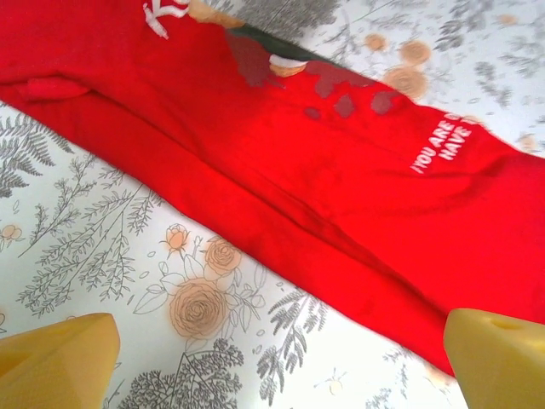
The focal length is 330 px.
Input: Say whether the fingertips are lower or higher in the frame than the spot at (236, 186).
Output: lower
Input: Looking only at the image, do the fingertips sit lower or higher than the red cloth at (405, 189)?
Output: lower
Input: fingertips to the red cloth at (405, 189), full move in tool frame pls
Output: 3.7 inches right, 1.0 inches down and 6.2 inches forward
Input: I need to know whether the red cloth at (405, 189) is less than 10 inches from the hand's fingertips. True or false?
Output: true
